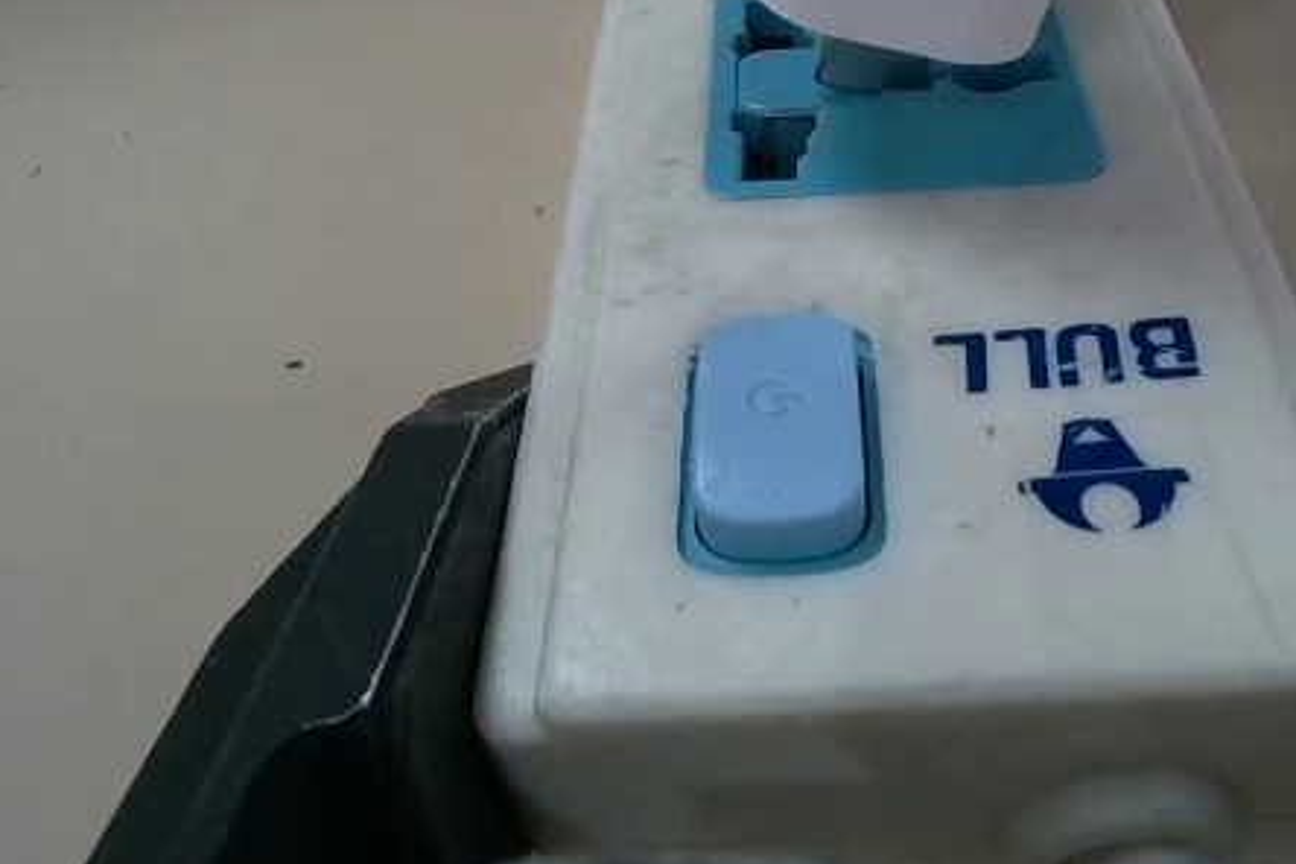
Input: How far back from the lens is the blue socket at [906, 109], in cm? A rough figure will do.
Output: Depth: 9 cm.
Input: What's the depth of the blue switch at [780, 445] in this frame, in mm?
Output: Its depth is about 69 mm.
